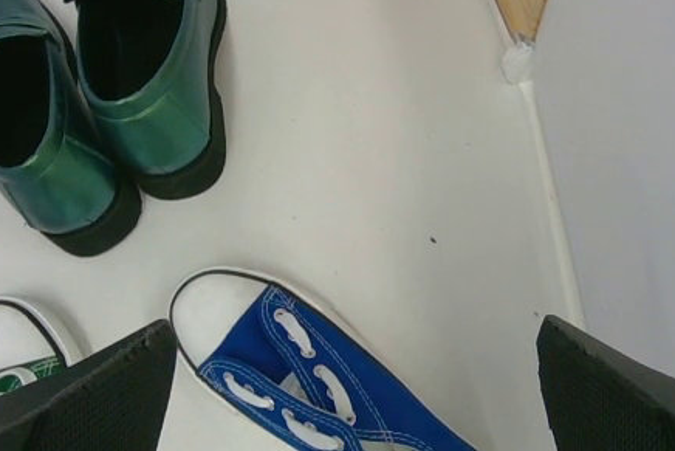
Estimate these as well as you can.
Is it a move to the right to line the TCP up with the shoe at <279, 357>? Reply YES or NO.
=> NO.
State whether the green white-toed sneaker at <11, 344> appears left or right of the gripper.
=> Left.
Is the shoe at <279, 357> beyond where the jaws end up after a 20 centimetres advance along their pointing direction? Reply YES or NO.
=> NO.
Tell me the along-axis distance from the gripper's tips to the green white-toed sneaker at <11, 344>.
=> ~124 millimetres.
